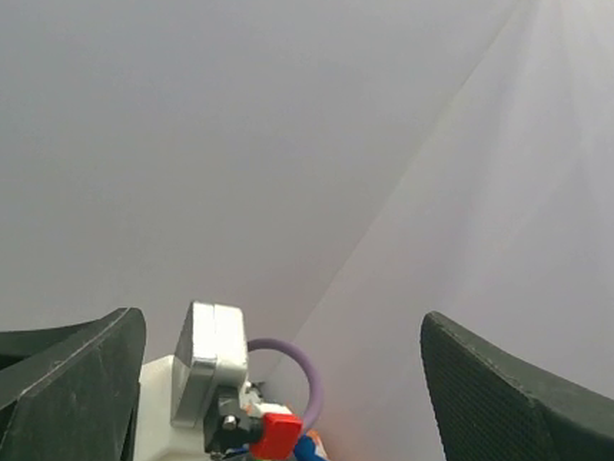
distance camera the spot at (385, 251)
Use centimetres. Tell me briefly.
Answer:
Close to 105.4 cm.
For my depth test, please say which of the spot at (554, 319) and the spot at (367, 413) is the farther object. Answer in a sentence.
Answer:
The more distant is the spot at (367, 413).
Tell me if the spot at (308, 294) is nearer to the camera than 200 cm.
Answer:
yes
How far does the camera sit from the spot at (272, 447)? Use centimetres. Answer in a sentence.
Answer:
I'd estimate 22.4 cm.
Of the two, the spot at (256, 235) and the spot at (342, 285), which is closest to the camera? Answer in a sentence.
Answer:
The spot at (256, 235) is the nearer one.
What's the spatial distance between the spot at (308, 294) and the spot at (256, 235)? Use centimetres. Tell me briefly.
Answer:
Estimated: 22.4 cm.
